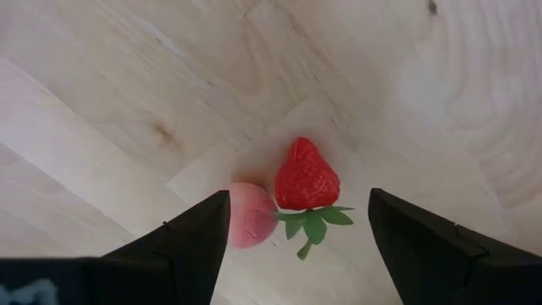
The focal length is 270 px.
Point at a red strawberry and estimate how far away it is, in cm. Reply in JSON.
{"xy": [307, 182], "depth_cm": 13.4}
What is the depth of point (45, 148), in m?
0.149
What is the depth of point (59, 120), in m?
0.140
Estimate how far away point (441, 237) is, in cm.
6.5
